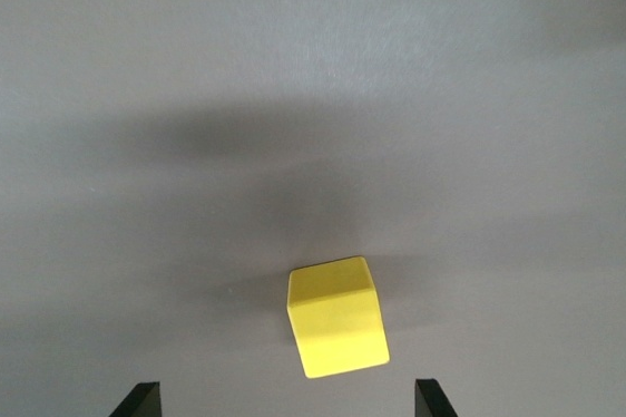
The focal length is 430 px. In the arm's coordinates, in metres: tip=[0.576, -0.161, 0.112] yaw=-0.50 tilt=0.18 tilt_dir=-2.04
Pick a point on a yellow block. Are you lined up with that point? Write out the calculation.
Yellow block: at (332, 301)
Where the gripper would land: (294, 300)
Error right in the image ~ 0.020 m
Error up in the image ~ 0.001 m
Image right, in the arm's axes = (cos(yaw), sin(yaw)) = (cos(-0.50), sin(-0.50)) = (0.878, -0.479)
Image up, in the arm's axes = (-sin(yaw), cos(yaw)) = (0.479, 0.878)
Move = error right * image right + error up * image up = 0.020 * (0.878, -0.479) + 0.001 * (0.479, 0.878) = (0.018, -0.009) m
Goal = tip + move = (0.576, -0.161) + (0.018, -0.009) = (0.594, -0.170) m
Distance to move = sqrt(0.018**2 + (-0.009)**2) = 0.02012 m
Lined up (within 0.02 m)? 0.02012 >= 0.02, so no
